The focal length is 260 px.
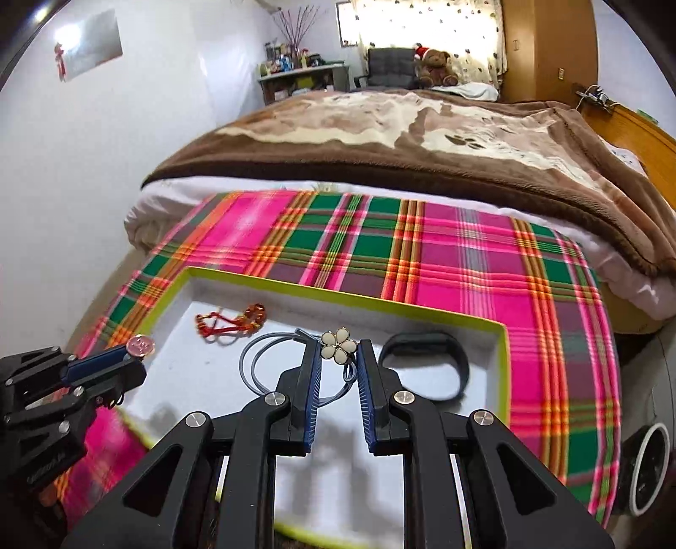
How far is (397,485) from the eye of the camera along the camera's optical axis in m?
0.117

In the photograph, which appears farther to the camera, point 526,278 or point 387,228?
point 387,228

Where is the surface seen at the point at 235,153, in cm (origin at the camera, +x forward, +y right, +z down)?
(57.4, -25.8, -33.5)

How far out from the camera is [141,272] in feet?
0.915

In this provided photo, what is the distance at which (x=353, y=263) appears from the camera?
0.246 meters

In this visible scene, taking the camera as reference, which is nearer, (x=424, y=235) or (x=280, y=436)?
(x=280, y=436)

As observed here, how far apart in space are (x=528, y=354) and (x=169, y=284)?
36.6cm

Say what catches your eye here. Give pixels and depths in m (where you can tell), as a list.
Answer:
- red cord bracelet (228, 323)
- cream flower (336, 345): 0.116 m
- black band (427, 365)

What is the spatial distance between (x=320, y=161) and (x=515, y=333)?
420mm

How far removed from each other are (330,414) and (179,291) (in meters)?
0.179

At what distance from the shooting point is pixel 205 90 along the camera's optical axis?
127.5 cm

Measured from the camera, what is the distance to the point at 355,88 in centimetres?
177.7

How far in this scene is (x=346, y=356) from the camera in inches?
4.49

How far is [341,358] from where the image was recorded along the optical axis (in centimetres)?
11.4

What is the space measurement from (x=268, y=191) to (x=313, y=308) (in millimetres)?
244

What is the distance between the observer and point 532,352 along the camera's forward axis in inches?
6.22

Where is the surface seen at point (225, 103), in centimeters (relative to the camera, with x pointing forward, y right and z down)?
(149.9, -84.5, -137.4)

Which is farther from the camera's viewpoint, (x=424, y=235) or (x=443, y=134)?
(x=443, y=134)
